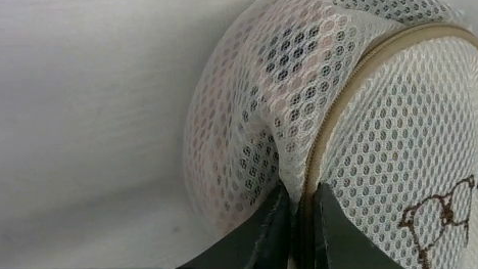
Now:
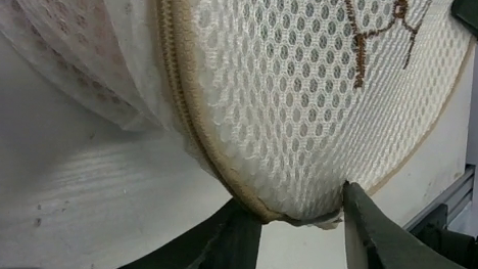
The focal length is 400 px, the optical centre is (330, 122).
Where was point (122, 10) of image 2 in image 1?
moved
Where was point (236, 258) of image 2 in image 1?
on the gripper
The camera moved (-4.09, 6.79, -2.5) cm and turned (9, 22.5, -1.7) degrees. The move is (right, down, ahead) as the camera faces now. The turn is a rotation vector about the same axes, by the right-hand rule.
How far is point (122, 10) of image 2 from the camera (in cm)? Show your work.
Match in image 1: it moved, so can't triangulate
Depth by eye ≈ 9.0 cm
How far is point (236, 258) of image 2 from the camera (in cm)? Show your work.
Match in image 1: it moves with the camera, so can't triangulate
Depth by eye ≈ 9.9 cm
